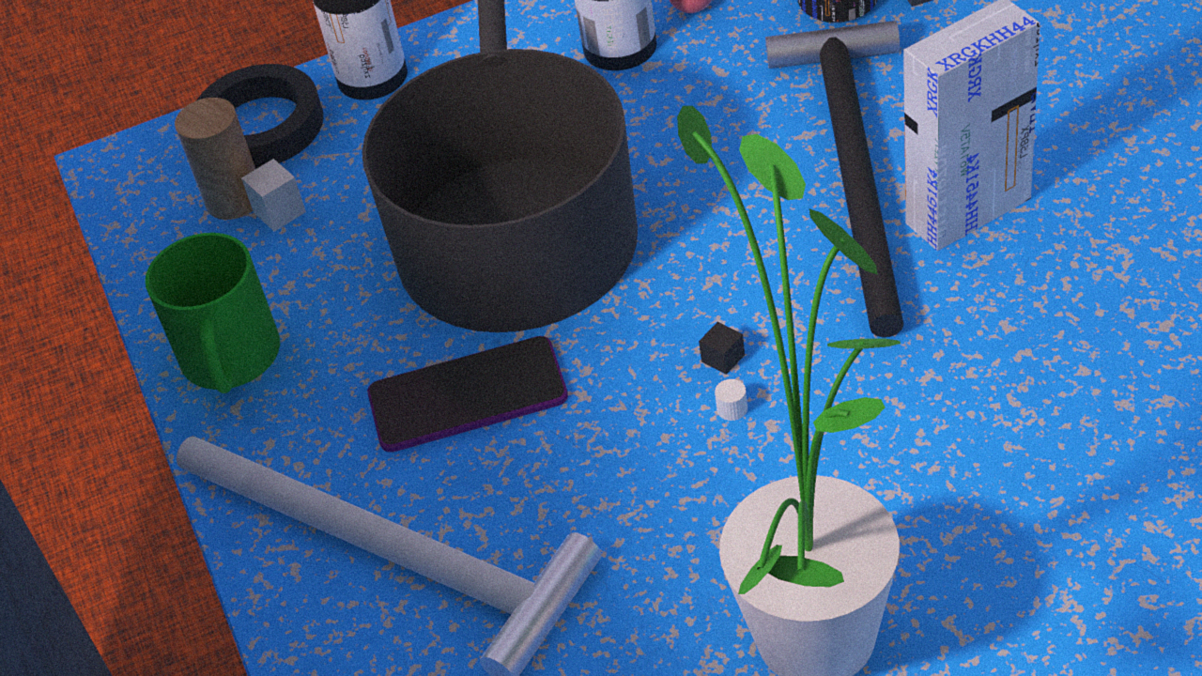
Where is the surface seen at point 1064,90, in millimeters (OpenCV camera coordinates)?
(378, -202, 1580)

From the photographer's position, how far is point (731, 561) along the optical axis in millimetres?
1185

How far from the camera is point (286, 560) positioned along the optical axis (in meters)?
1.35

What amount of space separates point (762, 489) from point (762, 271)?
22.7 cm

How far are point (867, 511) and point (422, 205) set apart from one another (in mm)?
535

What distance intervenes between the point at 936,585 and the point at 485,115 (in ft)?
1.80

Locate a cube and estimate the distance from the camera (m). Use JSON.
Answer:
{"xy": [721, 347], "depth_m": 1.406}

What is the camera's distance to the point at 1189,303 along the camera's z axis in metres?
1.41

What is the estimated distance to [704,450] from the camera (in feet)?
4.51

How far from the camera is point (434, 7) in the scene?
2.94 m

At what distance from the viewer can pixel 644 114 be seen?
1625mm

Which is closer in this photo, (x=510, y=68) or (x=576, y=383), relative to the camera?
(x=576, y=383)

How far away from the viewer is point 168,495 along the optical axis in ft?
7.72

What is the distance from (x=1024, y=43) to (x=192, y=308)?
0.63m

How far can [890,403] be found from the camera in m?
1.38

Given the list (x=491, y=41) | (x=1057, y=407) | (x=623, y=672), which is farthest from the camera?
(x=491, y=41)

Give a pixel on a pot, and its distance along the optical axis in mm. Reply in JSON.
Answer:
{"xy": [501, 168], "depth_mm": 1595}

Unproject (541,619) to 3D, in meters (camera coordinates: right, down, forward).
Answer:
(-0.039, 0.184, 1.267)

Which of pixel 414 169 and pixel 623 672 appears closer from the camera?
pixel 623 672
